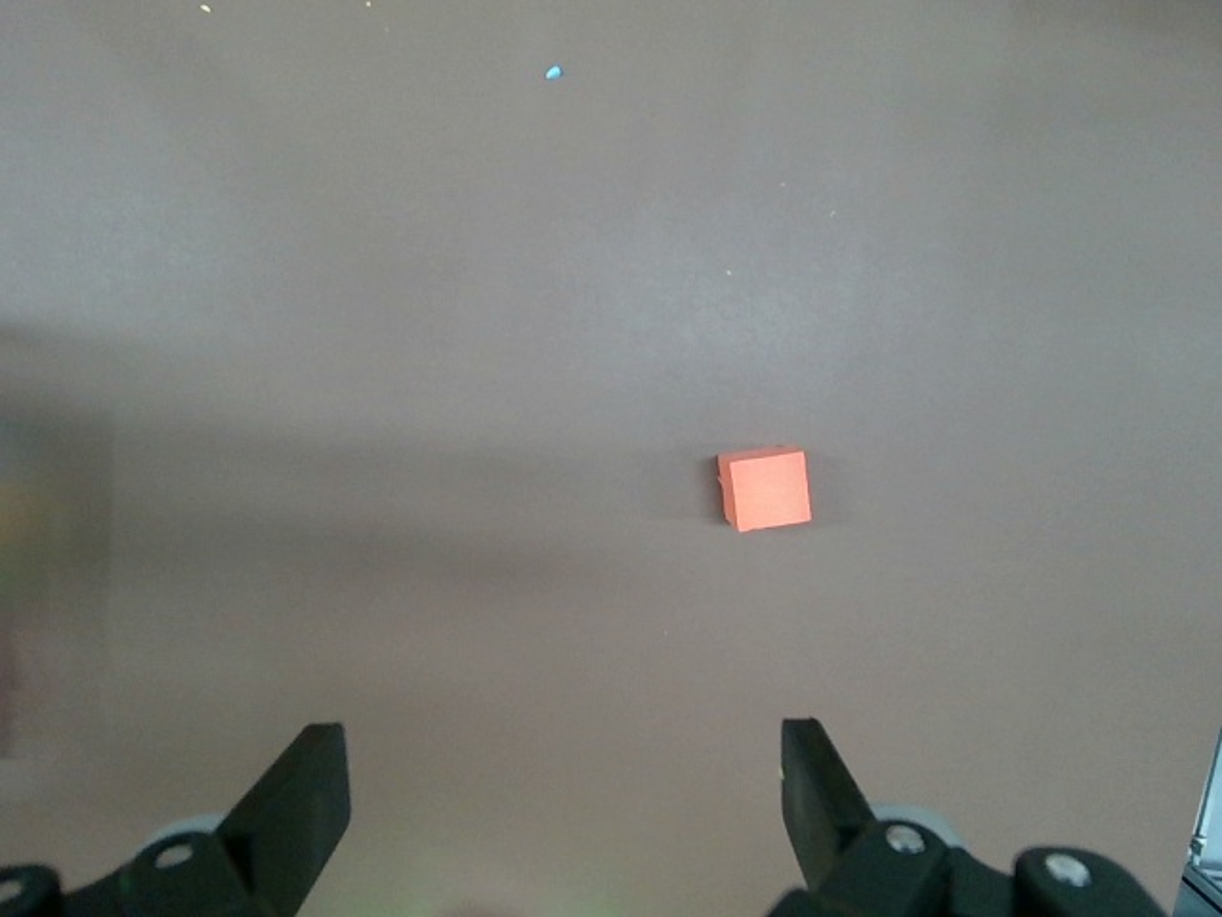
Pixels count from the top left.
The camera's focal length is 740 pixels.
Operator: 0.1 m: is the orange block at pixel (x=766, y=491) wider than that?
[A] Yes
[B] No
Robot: [B]
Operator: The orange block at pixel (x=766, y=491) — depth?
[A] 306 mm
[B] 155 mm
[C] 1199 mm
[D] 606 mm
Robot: [D]
